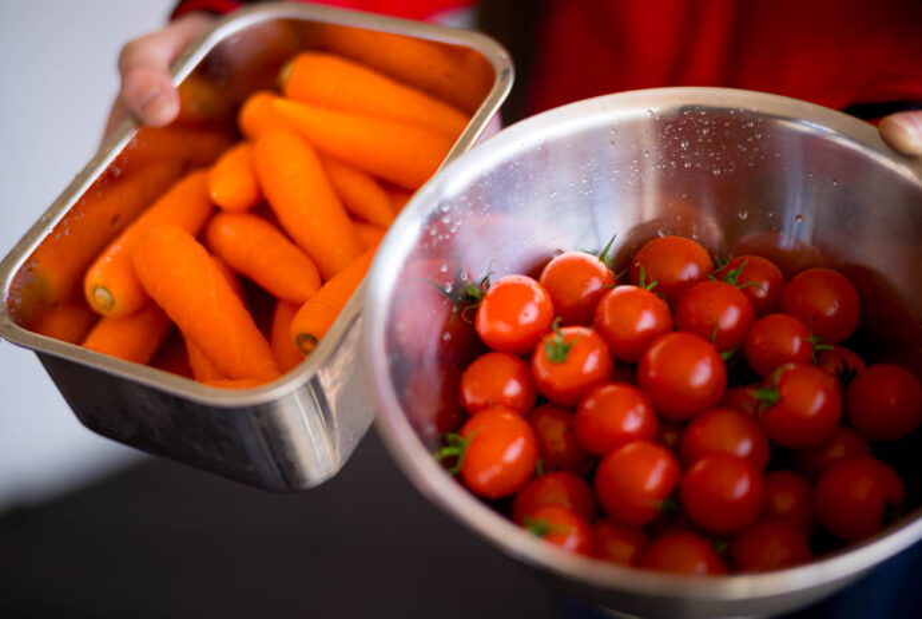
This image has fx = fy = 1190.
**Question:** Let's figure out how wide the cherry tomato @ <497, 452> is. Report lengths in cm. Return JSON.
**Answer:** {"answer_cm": 3.2}

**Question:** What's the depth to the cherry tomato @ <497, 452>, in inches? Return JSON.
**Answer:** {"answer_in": 16.6}

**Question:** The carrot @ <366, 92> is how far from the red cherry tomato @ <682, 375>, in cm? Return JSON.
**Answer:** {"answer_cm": 24.0}

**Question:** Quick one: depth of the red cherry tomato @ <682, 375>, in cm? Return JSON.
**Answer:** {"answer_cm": 42.7}

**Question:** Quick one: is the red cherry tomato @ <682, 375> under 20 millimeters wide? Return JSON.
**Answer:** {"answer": false}

